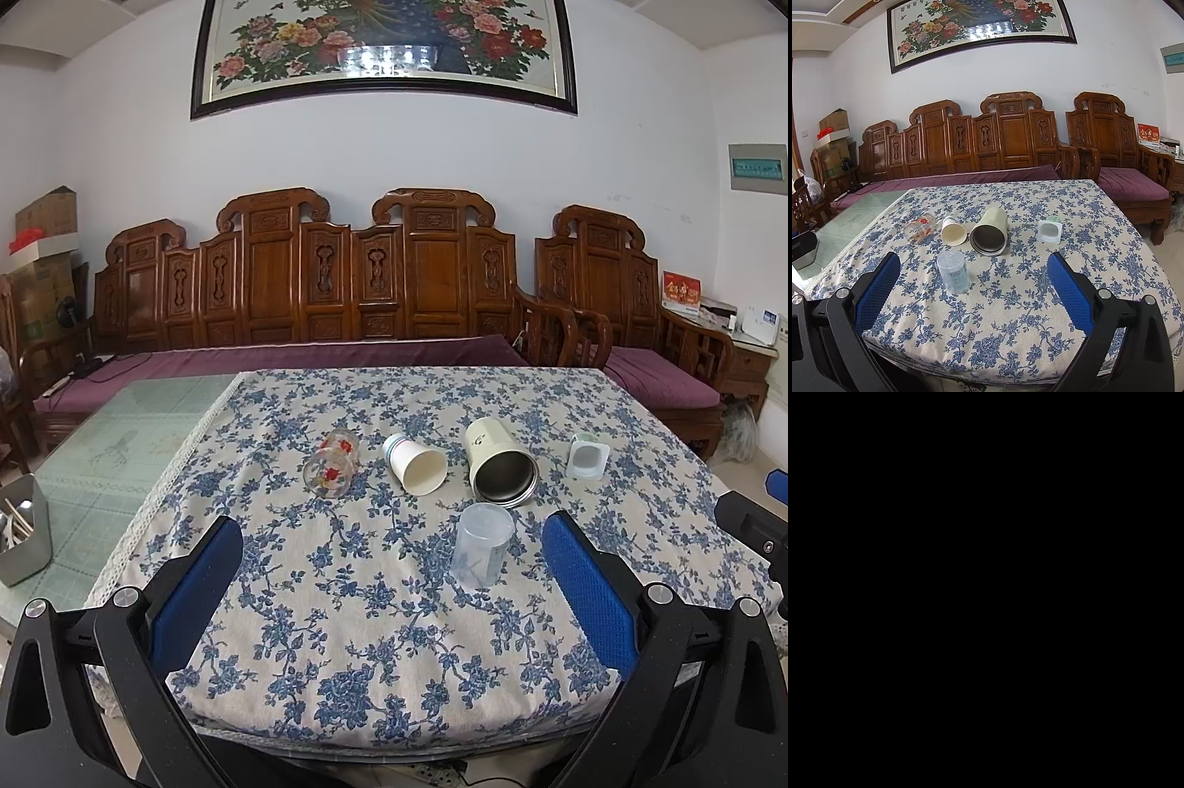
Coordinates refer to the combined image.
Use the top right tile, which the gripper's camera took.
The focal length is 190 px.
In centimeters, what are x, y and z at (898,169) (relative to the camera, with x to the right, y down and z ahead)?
(-90.3, -27.6, 171.5)

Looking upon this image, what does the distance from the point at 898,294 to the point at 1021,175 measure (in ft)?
3.707

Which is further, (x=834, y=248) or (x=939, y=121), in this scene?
(x=939, y=121)

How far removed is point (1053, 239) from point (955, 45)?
1.753 metres

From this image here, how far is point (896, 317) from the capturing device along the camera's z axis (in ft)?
0.931

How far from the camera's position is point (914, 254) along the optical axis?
1.570 ft

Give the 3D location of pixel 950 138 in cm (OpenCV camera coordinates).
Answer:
(-32.0, -51.3, 156.6)

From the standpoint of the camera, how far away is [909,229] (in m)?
0.603

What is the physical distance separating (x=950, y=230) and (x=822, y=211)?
180.8 centimetres

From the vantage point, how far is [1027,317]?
280mm

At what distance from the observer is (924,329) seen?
261 millimetres

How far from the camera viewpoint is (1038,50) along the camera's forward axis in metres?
1.214

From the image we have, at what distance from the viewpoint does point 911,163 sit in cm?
167.6

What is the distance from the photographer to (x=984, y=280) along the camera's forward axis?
37.7 centimetres

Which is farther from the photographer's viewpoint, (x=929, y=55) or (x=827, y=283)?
(x=929, y=55)

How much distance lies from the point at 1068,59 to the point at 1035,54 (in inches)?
12.05

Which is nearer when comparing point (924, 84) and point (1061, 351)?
point (1061, 351)
